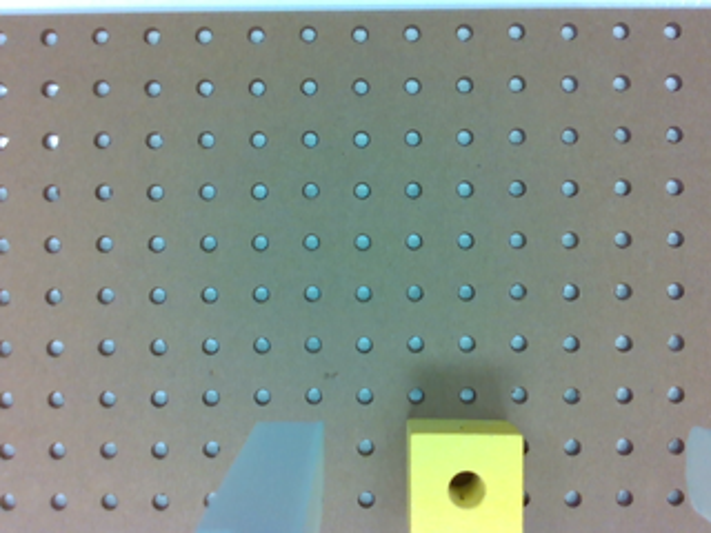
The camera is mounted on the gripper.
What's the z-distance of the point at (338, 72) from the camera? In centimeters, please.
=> About 33.6 cm
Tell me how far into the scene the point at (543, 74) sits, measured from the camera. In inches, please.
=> About 13.2 in
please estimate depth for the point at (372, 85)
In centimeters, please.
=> About 33.6 cm
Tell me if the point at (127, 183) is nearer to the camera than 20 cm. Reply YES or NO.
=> NO
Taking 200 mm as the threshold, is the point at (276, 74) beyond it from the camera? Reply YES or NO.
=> YES
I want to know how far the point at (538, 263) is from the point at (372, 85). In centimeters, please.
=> About 12.0 cm
